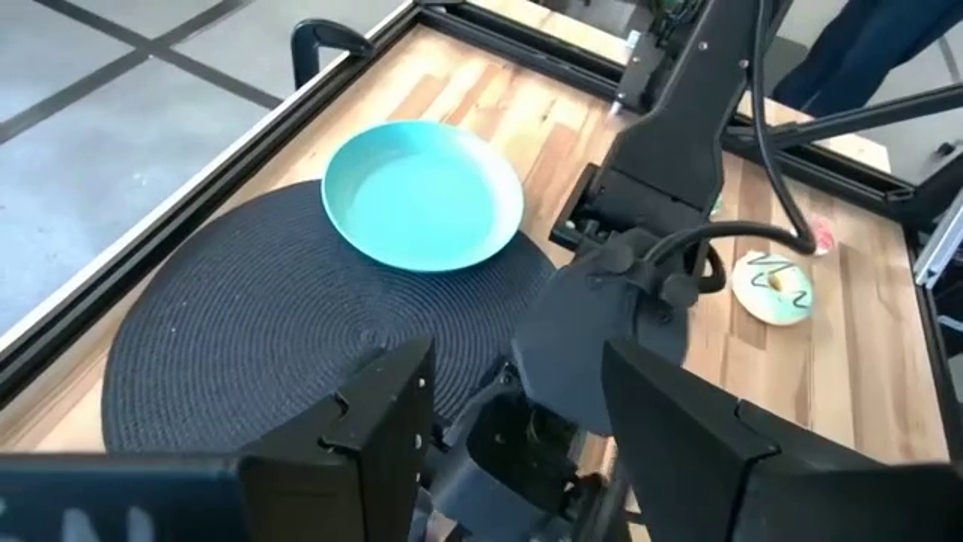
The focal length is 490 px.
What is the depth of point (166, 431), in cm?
34.8
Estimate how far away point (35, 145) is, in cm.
151.9
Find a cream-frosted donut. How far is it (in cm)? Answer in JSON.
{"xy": [771, 280], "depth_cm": 52.5}
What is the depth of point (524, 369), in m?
0.201
